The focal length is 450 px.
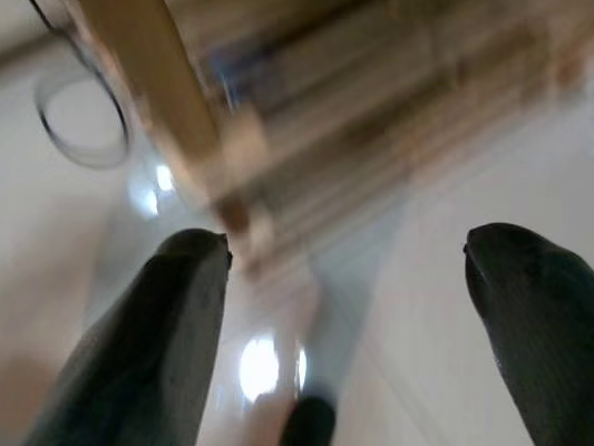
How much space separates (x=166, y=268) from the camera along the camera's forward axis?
0.076 metres

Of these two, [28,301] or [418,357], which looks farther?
[28,301]

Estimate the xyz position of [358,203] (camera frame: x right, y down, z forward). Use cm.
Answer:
(10.0, -3.0, 73.0)

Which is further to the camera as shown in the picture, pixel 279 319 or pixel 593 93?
pixel 593 93

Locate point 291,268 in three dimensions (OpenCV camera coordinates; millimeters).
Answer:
(-9, 72, 700)

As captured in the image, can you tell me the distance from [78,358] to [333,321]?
634 millimetres

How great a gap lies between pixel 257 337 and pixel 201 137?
1.677 ft

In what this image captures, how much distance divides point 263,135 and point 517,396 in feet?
0.627

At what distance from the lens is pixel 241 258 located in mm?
433

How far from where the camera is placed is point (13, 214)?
794 millimetres

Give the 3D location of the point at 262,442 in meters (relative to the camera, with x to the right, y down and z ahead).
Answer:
(-0.049, 0.308, 0.633)

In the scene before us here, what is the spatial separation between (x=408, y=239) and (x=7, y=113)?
0.740 metres

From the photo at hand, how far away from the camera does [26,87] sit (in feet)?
2.670

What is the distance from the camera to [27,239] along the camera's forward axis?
0.790 m

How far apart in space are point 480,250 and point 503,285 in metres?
0.012

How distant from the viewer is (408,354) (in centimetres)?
66.2

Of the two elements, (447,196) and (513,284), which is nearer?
(513,284)

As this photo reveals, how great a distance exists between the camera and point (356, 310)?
26.80 inches

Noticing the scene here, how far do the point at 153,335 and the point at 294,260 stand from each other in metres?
0.642

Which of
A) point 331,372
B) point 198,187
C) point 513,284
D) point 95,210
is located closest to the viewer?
point 513,284

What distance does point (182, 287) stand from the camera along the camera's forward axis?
7.2cm

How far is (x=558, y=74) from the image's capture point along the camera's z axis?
0.696 m

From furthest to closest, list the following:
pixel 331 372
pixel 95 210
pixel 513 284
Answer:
pixel 95 210 → pixel 331 372 → pixel 513 284
